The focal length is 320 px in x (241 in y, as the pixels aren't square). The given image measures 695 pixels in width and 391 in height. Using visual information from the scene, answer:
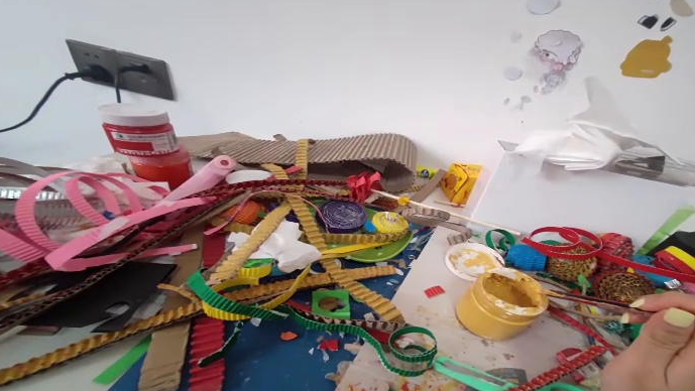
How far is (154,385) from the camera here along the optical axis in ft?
0.721

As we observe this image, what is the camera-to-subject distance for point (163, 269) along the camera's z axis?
30.5cm

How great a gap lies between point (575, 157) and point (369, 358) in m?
0.314

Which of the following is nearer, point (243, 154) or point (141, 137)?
point (141, 137)

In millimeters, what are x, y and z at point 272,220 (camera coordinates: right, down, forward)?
(-67, 33, 325)

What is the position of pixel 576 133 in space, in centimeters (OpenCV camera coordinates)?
(22.6, -8.4, 28.5)

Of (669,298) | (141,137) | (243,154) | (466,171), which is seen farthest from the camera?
(243,154)

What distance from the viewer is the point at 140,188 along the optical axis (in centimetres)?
38.2

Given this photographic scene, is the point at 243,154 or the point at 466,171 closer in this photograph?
the point at 466,171

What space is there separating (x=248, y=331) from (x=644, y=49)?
0.659 metres

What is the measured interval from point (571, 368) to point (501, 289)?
9.6cm

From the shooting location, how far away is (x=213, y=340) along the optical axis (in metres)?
0.254

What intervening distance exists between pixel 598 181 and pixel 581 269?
136 millimetres

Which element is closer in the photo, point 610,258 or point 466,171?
point 610,258

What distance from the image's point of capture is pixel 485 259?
335 mm

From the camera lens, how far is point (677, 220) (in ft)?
1.260

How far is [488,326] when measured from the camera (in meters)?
0.248

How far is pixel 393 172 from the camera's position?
1.840ft

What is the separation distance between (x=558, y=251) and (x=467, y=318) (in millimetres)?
140

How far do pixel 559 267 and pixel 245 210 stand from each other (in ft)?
1.120

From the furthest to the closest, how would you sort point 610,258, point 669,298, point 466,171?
point 466,171
point 610,258
point 669,298

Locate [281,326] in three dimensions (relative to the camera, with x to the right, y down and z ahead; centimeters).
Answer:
(-5.2, 14.4, 26.9)

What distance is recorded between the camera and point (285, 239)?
293 millimetres
